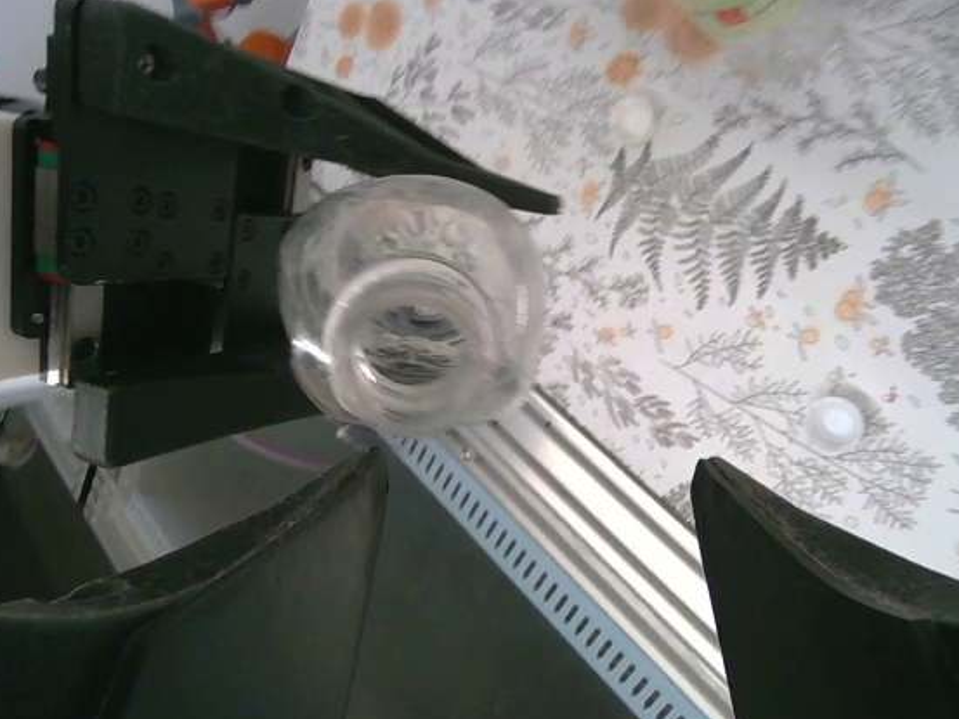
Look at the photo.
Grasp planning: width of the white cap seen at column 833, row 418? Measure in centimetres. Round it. 3 centimetres
